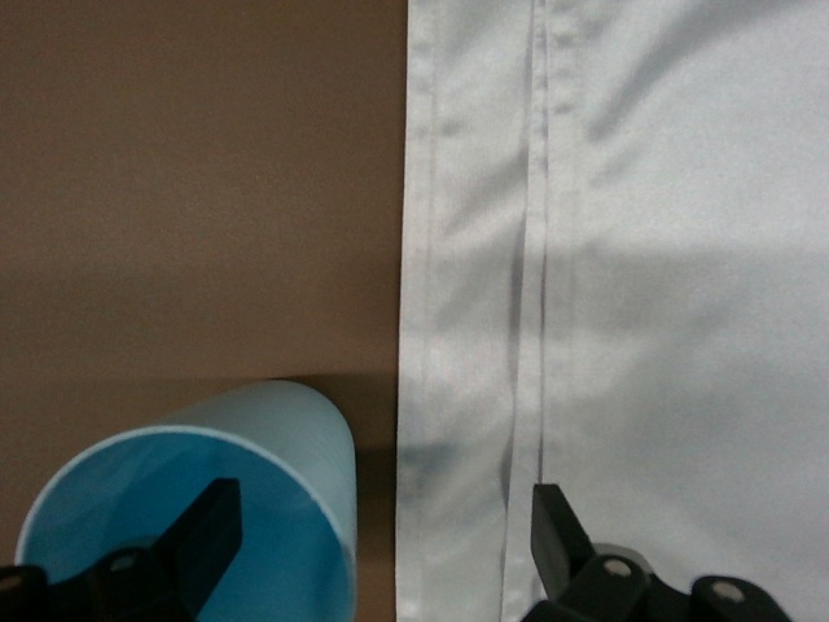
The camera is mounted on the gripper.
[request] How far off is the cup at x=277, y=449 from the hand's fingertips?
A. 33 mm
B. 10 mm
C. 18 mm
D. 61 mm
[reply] D
